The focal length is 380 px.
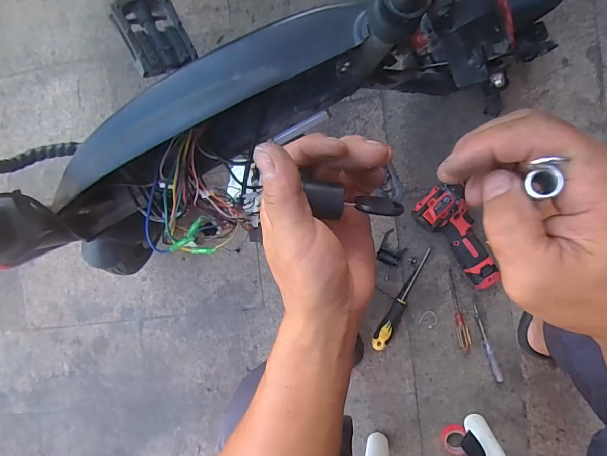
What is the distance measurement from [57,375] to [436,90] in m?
0.993

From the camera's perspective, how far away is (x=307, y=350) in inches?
9.45

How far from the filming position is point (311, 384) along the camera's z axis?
0.813 feet

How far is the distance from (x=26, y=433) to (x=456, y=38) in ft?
3.907

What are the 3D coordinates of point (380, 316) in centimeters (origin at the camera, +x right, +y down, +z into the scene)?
(15.7, 17.9, 75.5)

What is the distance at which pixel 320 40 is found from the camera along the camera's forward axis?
1.120 ft

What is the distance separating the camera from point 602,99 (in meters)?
0.654

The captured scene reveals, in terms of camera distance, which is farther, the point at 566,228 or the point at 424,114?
the point at 424,114

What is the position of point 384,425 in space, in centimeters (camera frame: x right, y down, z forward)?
(16.5, 39.6, 74.6)

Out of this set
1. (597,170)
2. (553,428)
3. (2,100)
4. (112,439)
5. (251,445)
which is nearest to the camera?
(597,170)

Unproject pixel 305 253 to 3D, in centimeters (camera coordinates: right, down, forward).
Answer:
(0.2, 1.4, 20.8)

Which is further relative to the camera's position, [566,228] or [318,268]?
[318,268]

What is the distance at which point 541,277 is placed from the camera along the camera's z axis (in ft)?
0.514

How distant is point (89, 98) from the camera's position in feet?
2.947

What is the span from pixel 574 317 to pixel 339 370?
0.144 metres

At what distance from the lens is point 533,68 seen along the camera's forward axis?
66.8 cm

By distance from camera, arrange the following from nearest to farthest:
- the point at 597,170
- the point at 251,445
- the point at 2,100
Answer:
the point at 597,170
the point at 251,445
the point at 2,100

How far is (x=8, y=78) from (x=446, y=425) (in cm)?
126.0

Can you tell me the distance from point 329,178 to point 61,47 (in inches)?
38.10

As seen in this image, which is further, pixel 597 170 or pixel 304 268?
pixel 304 268

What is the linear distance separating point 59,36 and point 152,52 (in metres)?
0.641

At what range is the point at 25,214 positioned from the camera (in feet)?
1.188

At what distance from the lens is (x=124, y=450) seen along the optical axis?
2.859 ft
